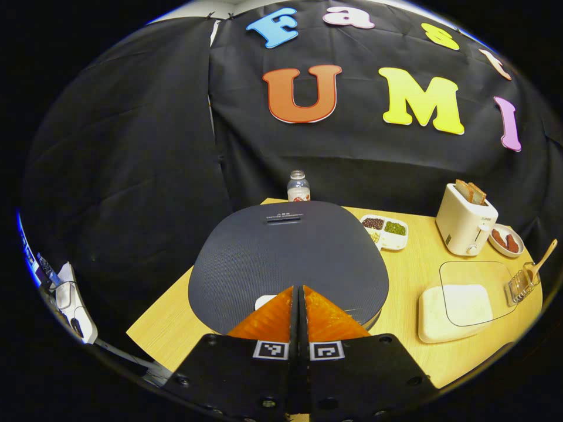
A string stretched from the wooden table at (x=406, y=276) to the rice cooker at (x=288, y=258) would measure 311 mm.
Of the rice cooker at (x=288, y=258) and the wooden table at (x=406, y=276), the more distant from the viewpoint is the wooden table.
Seen from the camera, the small bottle at (x=298, y=187) lies at a depth of 471 mm.
Going straight from the small bottle at (x=298, y=187) to the white toaster at (x=465, y=221) covers 435 mm.
In this photo, of the white toaster at (x=465, y=221) and the point at (x=362, y=334), the more distant one is the white toaster at (x=465, y=221).
